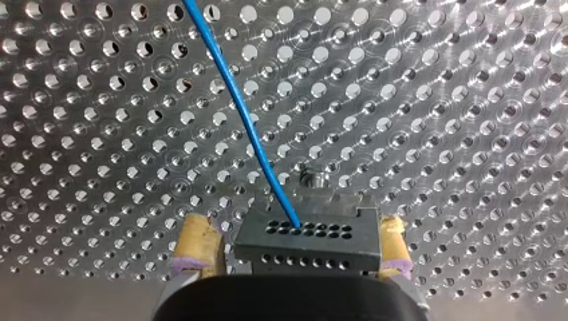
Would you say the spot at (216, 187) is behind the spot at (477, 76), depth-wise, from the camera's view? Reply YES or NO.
YES

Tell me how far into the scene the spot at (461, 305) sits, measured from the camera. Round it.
About 32 centimeters

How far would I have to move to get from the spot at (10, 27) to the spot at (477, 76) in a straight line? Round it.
About 27 centimeters

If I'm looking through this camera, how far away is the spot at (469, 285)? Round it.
About 31 centimeters

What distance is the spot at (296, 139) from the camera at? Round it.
About 26 centimeters

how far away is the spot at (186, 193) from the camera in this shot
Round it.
About 28 centimeters

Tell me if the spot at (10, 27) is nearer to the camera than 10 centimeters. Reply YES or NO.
NO

